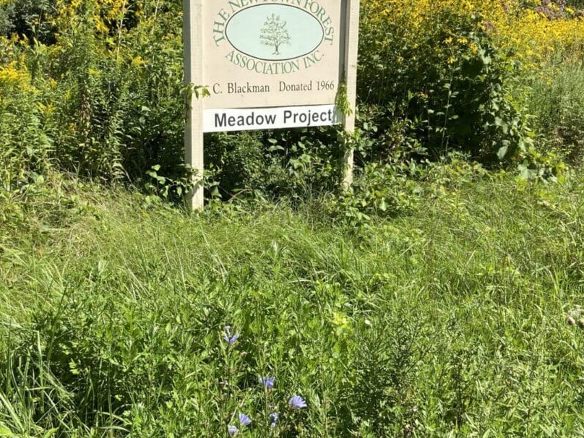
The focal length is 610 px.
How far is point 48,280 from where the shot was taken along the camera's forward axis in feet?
9.40

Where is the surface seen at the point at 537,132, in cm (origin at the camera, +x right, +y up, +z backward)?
(243, 85, -604)

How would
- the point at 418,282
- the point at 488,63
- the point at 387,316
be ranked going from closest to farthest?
the point at 387,316, the point at 418,282, the point at 488,63

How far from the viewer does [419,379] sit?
2.03 meters

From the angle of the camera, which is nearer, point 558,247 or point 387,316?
point 387,316

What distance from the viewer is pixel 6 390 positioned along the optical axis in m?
2.08

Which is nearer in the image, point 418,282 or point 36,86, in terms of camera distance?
point 418,282

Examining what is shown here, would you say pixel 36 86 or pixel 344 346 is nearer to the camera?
pixel 344 346

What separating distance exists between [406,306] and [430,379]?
2.03 feet

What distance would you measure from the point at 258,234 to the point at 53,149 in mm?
1585

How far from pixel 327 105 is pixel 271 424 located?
334 centimetres

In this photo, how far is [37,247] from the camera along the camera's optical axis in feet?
11.1

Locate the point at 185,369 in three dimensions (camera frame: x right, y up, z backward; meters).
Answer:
(-0.36, -0.50, -2.02)

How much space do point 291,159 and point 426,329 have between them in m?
2.68

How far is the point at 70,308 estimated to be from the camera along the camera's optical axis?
7.46 ft

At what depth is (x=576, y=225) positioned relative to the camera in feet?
11.9

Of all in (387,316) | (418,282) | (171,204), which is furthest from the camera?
(171,204)

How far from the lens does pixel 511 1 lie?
743 centimetres

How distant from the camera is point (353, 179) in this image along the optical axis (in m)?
4.85

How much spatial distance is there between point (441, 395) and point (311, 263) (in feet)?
4.21

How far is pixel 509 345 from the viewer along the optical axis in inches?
90.4

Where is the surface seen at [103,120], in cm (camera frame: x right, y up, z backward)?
(-142, 74, -453)

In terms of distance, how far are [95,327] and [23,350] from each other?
0.34 metres
